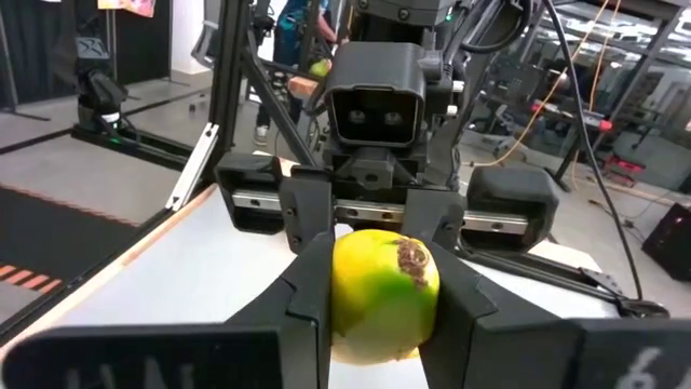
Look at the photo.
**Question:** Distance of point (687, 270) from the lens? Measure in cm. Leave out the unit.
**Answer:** 260.0

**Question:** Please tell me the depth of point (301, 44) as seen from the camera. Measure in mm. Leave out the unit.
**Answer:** 1679

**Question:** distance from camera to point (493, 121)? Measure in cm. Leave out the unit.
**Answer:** 423.7

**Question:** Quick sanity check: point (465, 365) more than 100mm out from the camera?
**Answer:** no

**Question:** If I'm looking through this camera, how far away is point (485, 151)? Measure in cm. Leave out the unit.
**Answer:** 406.4

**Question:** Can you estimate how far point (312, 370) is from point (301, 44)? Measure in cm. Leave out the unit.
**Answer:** 178.7

